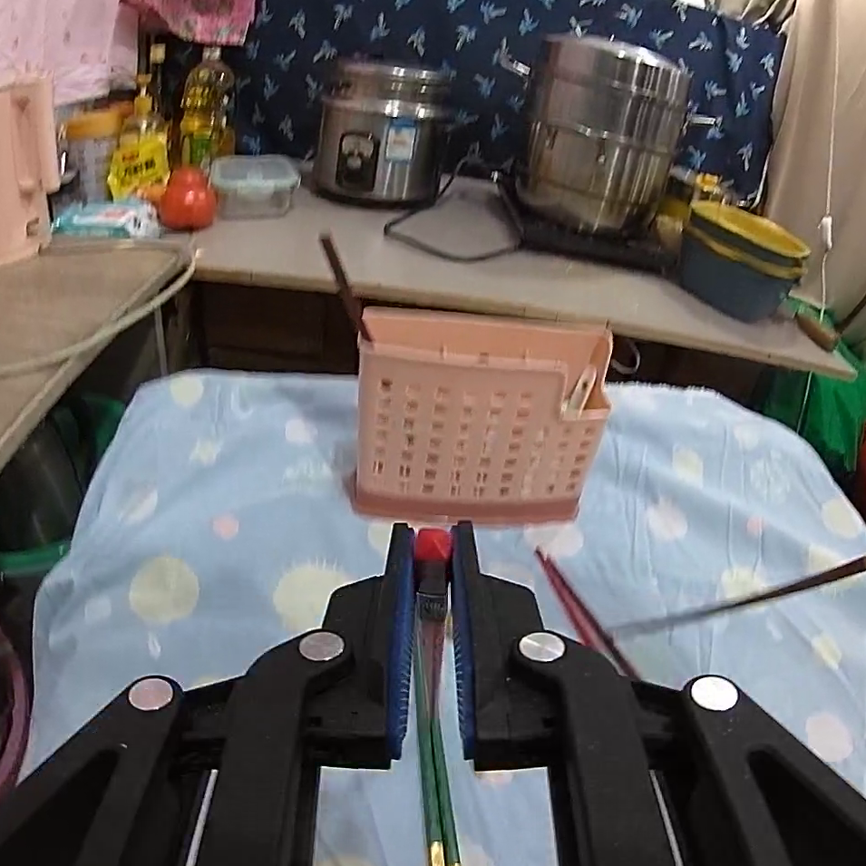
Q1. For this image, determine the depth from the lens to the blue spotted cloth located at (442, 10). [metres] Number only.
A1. 0.958

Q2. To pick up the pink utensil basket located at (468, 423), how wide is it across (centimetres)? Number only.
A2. 17.8

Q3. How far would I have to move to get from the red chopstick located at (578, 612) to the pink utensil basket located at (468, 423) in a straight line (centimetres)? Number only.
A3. 15.7

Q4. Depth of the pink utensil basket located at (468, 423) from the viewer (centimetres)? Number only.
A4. 37.9

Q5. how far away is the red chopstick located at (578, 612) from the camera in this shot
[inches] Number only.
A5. 14.4

